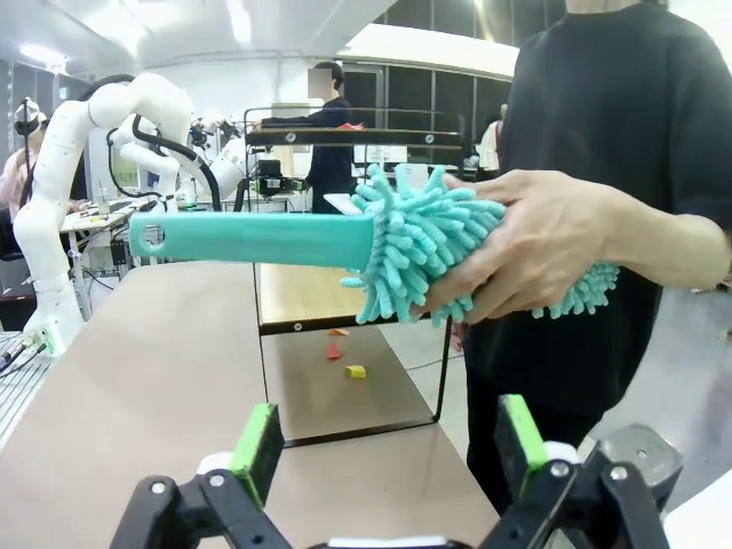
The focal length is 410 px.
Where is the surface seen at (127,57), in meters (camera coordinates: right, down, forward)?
(-3.076, -2.935, 4.187)

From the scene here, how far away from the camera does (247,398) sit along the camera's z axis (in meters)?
0.54

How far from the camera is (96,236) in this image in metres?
2.23

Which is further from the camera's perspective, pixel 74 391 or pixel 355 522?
pixel 74 391

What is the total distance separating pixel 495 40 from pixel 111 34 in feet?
15.98

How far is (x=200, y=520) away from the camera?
0.283ft

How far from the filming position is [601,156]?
41.7cm

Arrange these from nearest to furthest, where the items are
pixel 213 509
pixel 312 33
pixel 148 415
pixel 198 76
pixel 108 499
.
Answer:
pixel 213 509 < pixel 108 499 < pixel 148 415 < pixel 312 33 < pixel 198 76

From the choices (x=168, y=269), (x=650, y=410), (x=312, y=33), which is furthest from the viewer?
(x=312, y=33)

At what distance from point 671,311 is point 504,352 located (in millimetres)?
3060

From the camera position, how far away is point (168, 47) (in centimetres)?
428.9

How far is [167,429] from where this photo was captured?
467 millimetres

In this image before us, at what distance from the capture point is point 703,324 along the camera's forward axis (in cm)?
245.4

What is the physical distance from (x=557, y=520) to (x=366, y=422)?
433 millimetres

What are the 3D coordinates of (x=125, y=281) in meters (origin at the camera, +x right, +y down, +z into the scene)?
(-0.626, -0.004, 0.962)

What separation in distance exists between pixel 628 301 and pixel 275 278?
46.1cm

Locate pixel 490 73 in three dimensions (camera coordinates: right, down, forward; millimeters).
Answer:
(1746, -2903, 5043)

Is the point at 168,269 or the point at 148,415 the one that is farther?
the point at 168,269

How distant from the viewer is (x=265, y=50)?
4.89 m

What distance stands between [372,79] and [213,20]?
220.2cm

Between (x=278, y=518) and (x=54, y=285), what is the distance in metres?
0.84

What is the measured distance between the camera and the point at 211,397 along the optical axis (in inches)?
21.29
